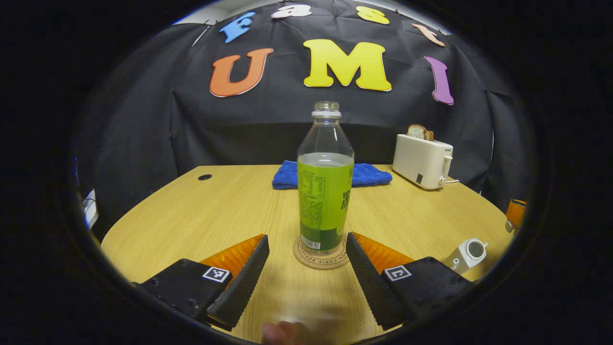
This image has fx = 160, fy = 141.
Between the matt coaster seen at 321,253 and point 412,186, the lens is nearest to the matt coaster seen at 321,253.
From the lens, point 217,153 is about 0.555 metres away.
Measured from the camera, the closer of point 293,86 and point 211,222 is point 211,222.
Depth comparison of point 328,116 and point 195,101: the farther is point 195,101.
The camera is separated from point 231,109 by 0.483 metres.
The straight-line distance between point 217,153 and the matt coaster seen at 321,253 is 0.591 metres.
